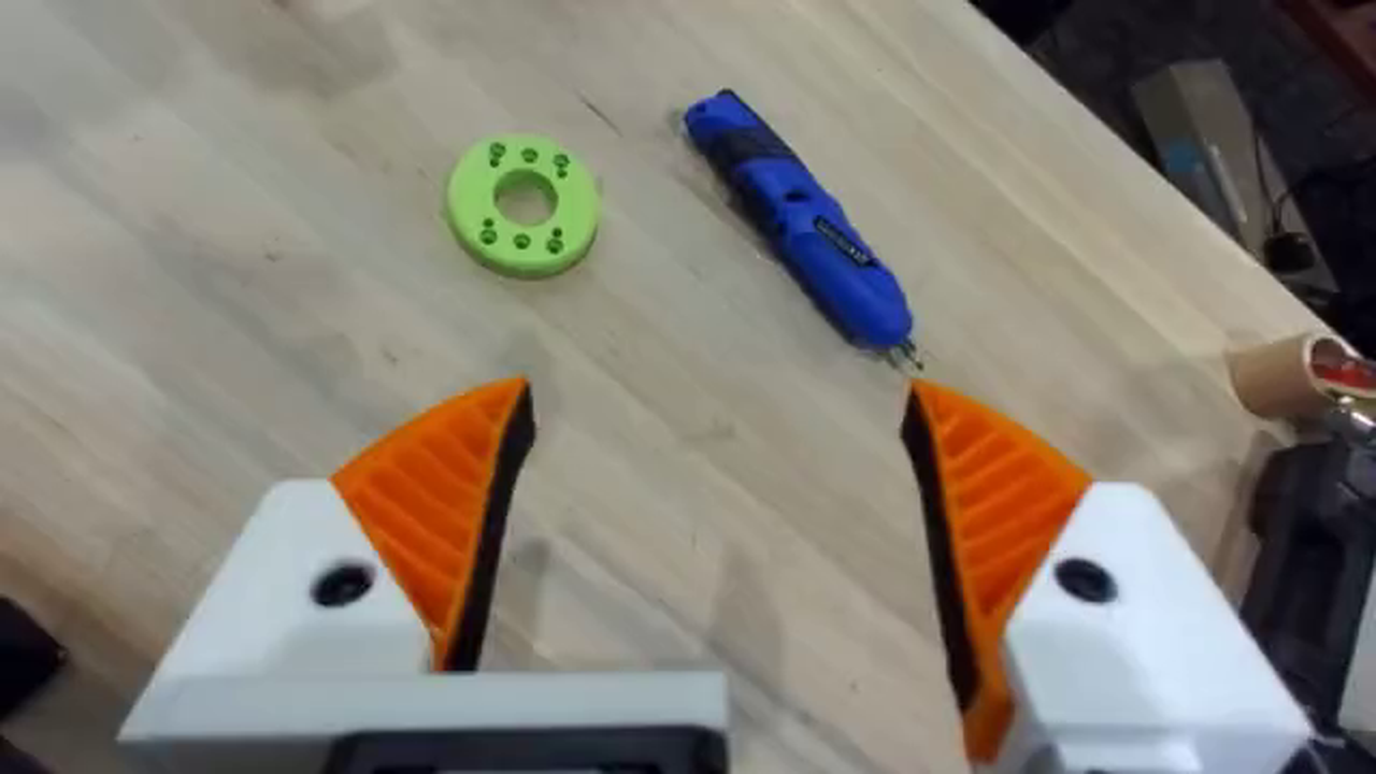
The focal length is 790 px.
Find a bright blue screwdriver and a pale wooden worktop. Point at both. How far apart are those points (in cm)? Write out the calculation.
Bright blue screwdriver: pixel (800, 220), depth ≈ 49.7 cm
Pale wooden worktop: pixel (216, 237), depth ≈ 43.7 cm
Difference across the image ≈ 33.4 cm
Depth difference = 49.7 - 43.7 = 6.0 cm
Total distance = sqrt(difference across the image^2 + depth difference^2) = sqrt(33.4^2 + 6.0^2) = 33.9 cm
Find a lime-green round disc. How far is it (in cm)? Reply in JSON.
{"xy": [523, 209], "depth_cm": 48.6}
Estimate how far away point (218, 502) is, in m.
0.404
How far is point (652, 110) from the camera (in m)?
0.536
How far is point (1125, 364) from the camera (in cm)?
59.0
